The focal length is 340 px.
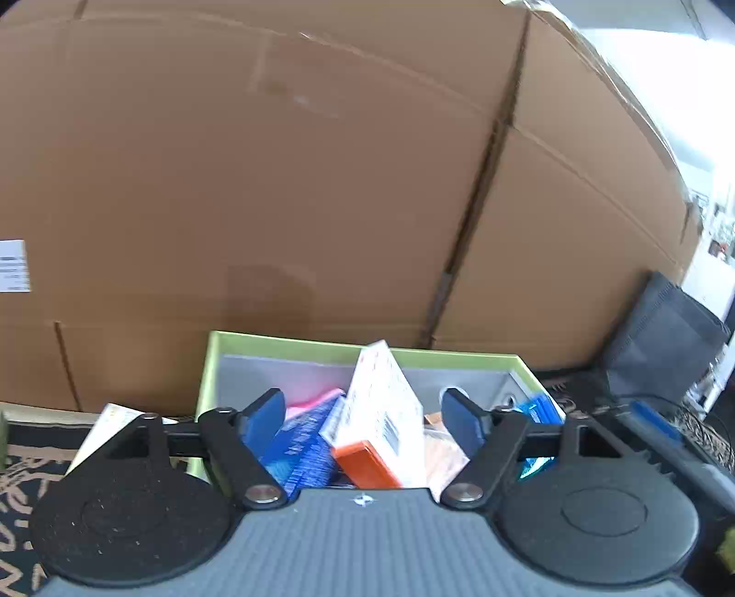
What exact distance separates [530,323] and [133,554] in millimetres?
453

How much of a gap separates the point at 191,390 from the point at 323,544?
25.7 cm

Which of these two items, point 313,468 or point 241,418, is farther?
point 313,468

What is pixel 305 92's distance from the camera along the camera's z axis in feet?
0.635

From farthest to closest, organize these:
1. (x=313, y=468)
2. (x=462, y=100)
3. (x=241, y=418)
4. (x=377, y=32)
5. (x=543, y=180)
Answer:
(x=543, y=180), (x=462, y=100), (x=377, y=32), (x=313, y=468), (x=241, y=418)

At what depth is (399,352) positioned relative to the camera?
0.281 metres

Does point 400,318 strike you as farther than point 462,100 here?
Yes

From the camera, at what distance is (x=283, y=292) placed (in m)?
0.261

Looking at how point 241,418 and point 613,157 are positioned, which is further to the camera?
point 613,157

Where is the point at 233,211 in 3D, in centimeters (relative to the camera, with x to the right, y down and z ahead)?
(-9.0, -7.0, 21.4)

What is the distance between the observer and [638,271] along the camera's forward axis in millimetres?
492

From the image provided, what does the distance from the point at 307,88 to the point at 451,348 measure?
289 millimetres

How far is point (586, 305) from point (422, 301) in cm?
31.2

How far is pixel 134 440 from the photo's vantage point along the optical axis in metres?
0.081

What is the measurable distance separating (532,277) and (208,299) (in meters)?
0.339

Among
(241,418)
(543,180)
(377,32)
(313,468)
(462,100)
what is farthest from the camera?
(543,180)

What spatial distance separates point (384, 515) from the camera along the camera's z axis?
0.187 feet

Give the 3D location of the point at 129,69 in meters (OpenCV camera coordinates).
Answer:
(-0.146, -0.152, 0.132)

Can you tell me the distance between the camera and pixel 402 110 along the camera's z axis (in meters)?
0.227

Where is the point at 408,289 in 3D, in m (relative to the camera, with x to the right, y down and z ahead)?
(0.037, -0.024, 0.313)

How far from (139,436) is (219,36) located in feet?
0.732

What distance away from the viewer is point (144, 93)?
14.6cm

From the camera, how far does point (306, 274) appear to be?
263mm
